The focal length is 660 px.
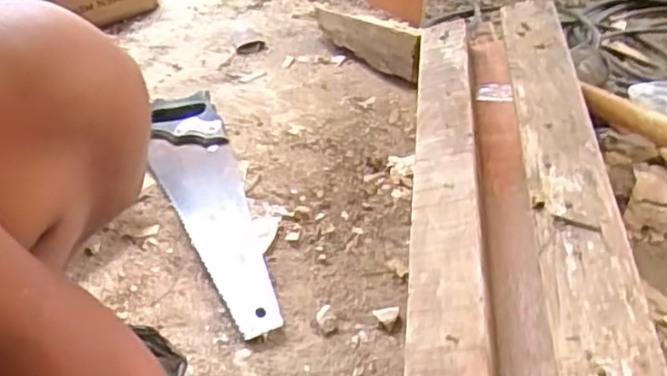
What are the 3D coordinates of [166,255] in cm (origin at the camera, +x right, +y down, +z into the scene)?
(-19.0, 7.6, 74.9)

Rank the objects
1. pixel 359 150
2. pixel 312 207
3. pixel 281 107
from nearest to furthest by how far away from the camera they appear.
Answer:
1. pixel 312 207
2. pixel 359 150
3. pixel 281 107

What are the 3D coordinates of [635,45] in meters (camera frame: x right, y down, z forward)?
(0.499, -0.234, 1.083)

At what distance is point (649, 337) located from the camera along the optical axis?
0.475m

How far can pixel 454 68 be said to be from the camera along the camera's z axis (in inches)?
33.75

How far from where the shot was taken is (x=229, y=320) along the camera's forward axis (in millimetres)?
660

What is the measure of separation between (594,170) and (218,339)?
39.7 cm

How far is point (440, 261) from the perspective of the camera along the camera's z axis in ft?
1.913

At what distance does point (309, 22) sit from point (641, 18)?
59.2 centimetres

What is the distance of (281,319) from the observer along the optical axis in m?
0.650

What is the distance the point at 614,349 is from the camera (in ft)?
1.554

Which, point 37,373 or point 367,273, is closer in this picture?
point 37,373

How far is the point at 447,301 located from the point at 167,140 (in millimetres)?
530

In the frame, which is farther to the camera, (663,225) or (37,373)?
(663,225)

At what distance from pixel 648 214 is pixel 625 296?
26.8 centimetres

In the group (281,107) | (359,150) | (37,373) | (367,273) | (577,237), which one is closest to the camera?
(37,373)

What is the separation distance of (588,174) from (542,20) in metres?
0.354

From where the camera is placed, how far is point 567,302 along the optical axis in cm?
51.2

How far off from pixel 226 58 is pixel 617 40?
67.2cm

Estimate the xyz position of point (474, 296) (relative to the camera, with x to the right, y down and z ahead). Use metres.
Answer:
(0.117, 0.090, 0.545)

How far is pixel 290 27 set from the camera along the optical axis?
127.9 centimetres

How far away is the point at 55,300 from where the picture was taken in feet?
0.880

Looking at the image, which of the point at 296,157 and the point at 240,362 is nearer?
the point at 240,362
